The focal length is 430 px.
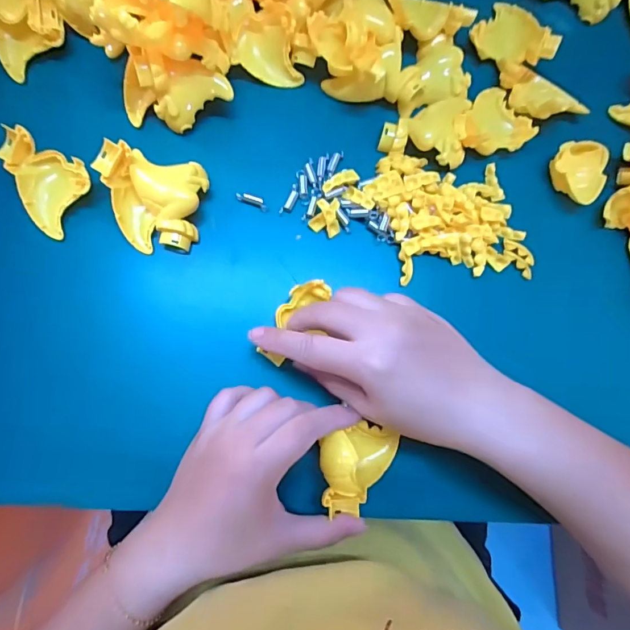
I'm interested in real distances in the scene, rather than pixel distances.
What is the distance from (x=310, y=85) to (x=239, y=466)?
0.302 meters

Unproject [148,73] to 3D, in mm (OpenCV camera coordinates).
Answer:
(-119, -171, 298)

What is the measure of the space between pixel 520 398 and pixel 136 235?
28.8 cm

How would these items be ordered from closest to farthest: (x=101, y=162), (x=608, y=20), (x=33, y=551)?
(x=101, y=162) < (x=608, y=20) < (x=33, y=551)

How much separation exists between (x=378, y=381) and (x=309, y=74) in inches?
10.27

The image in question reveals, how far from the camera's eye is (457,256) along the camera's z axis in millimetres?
350

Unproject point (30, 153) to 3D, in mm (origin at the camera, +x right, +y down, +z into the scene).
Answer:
(-212, -120, 309)

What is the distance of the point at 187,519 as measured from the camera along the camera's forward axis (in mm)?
263

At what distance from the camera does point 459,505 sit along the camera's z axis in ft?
1.038

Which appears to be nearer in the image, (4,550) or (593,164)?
(593,164)

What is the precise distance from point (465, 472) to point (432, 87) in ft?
0.986

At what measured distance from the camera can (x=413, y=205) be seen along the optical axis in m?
0.345

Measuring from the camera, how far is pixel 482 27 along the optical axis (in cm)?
36.5

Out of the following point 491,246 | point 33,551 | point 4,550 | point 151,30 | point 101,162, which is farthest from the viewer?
point 33,551

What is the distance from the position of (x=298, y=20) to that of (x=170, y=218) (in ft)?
0.584

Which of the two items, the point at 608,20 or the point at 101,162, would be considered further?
the point at 608,20

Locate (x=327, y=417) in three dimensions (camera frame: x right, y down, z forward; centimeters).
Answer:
(0.7, 6.6, 27.8)

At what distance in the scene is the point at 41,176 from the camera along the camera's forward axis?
31.5 cm

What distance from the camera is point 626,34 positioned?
39.2cm

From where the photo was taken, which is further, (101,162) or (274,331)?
(101,162)

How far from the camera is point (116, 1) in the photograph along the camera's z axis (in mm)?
301

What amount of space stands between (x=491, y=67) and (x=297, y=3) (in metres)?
0.173

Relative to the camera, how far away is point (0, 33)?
320 mm
